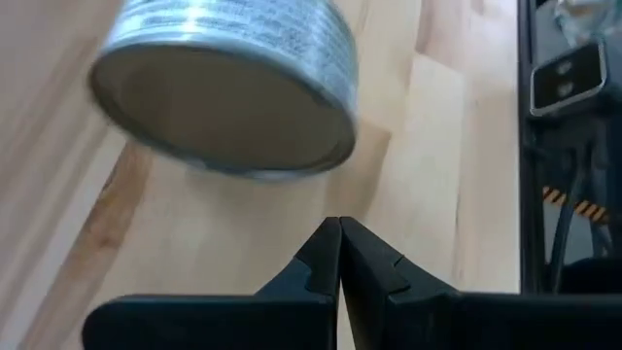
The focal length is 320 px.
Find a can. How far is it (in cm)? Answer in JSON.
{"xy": [224, 77], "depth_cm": 7.9}
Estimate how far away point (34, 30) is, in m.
0.137
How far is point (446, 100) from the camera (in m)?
0.212
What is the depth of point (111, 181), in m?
0.130
